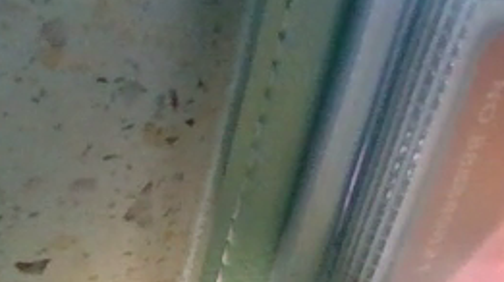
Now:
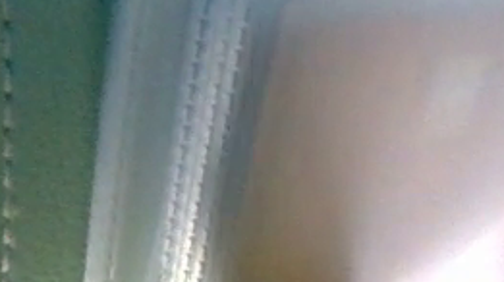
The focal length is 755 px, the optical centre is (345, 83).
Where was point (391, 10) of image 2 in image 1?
out of view
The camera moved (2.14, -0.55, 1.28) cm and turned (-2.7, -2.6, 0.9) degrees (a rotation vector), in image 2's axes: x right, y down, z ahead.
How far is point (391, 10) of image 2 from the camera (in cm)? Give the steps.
In image 1: out of view, so can't triangulate
Estimated depth ~ 7.2 cm
